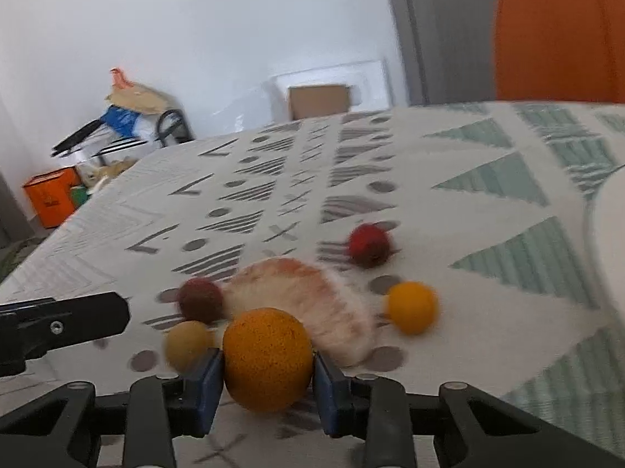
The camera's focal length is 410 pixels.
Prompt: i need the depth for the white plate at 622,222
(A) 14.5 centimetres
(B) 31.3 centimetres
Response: (A) 14.5 centimetres

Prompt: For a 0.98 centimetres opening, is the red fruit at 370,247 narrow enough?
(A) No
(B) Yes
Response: (A) No

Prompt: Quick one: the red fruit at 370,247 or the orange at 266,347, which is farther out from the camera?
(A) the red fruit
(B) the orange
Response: (A) the red fruit

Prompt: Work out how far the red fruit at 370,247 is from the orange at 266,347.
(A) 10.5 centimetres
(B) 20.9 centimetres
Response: (A) 10.5 centimetres

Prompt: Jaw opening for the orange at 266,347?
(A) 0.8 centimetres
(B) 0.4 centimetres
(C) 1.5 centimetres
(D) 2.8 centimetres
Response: (D) 2.8 centimetres

